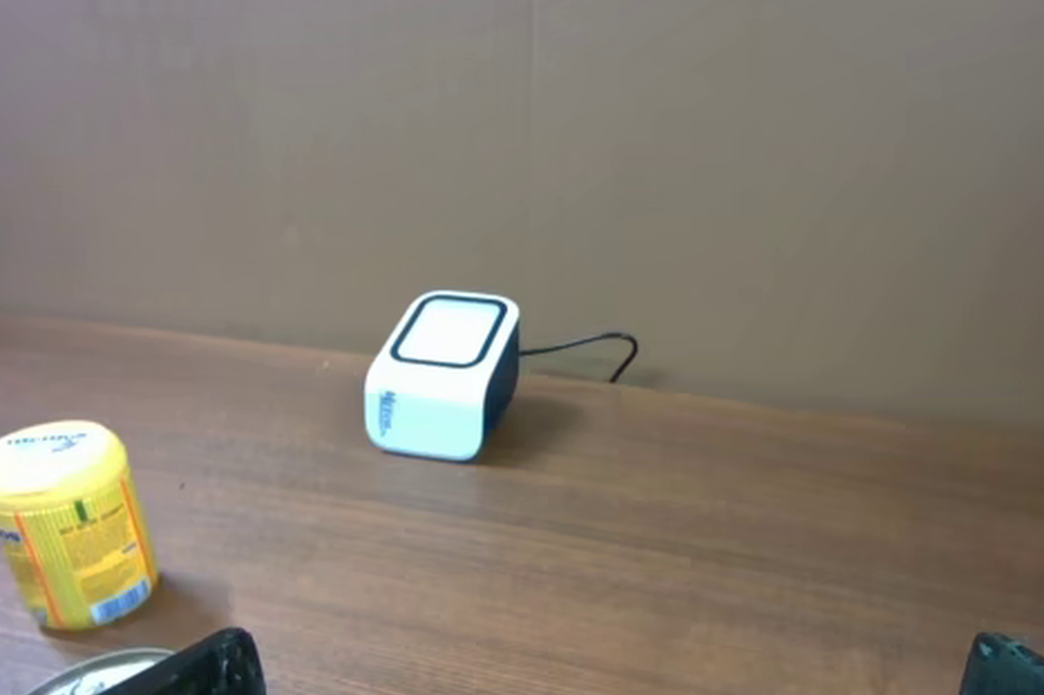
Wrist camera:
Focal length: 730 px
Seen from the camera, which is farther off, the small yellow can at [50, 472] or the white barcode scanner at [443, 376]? The white barcode scanner is farther.
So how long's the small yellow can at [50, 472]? I'd guess 0.102 m.
